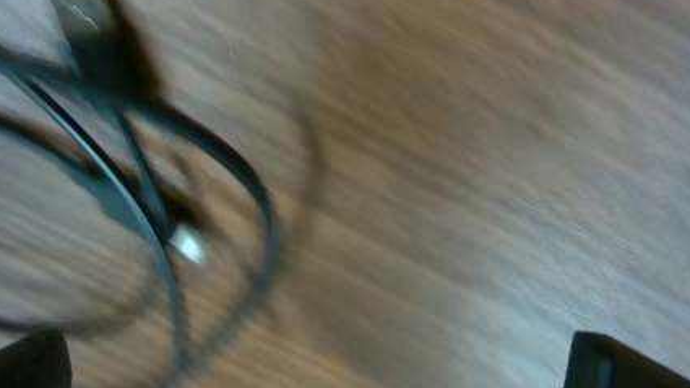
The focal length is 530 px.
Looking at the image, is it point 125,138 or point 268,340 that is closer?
point 125,138

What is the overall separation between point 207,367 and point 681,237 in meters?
0.14

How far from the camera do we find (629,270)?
129 mm

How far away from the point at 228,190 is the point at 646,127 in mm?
98

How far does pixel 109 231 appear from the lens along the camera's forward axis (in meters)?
0.15

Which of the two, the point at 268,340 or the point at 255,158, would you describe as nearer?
the point at 255,158

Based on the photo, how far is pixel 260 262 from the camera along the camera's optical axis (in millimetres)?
147

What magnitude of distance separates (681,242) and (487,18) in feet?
0.23

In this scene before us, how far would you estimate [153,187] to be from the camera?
0.459 ft

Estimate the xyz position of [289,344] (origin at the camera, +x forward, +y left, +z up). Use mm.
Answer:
(163, 17, -46)

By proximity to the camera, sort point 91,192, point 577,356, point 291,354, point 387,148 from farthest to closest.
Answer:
point 291,354 > point 91,192 > point 387,148 > point 577,356

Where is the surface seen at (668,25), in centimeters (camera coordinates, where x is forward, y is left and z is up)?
(10.0, -6.1, 3.2)

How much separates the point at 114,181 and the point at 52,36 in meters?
0.04

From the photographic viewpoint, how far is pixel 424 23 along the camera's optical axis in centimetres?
10.7

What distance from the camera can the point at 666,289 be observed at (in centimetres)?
13.1

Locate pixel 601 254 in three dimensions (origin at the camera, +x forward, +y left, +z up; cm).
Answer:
(12.8, -6.1, -1.4)

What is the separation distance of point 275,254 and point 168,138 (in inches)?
1.65

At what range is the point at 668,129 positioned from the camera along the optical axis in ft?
0.36

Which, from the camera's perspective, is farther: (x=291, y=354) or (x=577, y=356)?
(x=291, y=354)

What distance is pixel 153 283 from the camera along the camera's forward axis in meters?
0.16

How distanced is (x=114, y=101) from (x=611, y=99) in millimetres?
114

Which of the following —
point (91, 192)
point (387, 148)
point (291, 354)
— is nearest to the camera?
point (387, 148)

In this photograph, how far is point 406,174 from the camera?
12.5cm
